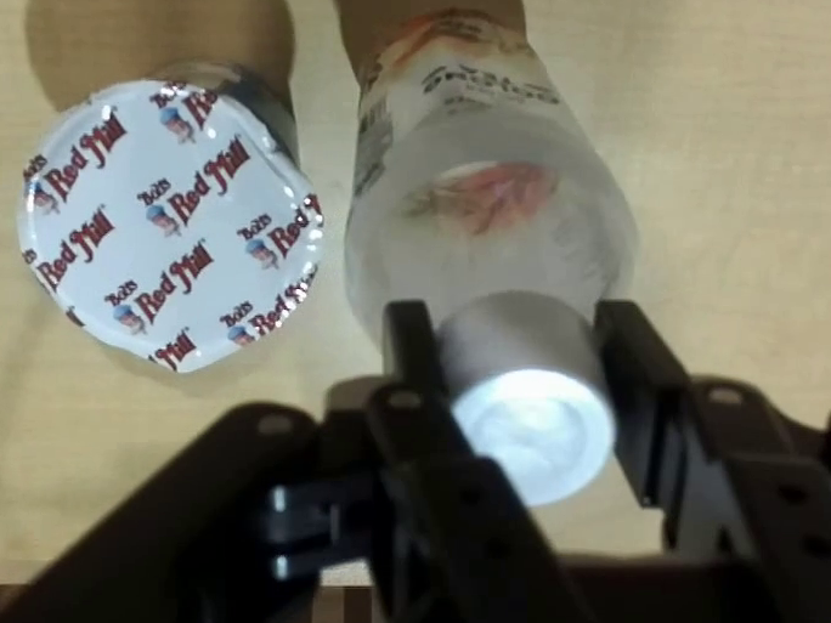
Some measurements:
The short blue-and-white cup at (169,226) is roughly 9.5 centimeters across.
Along the camera's viewing axis, the short blue-and-white cup at (169,226) is 28.5 centimeters out.
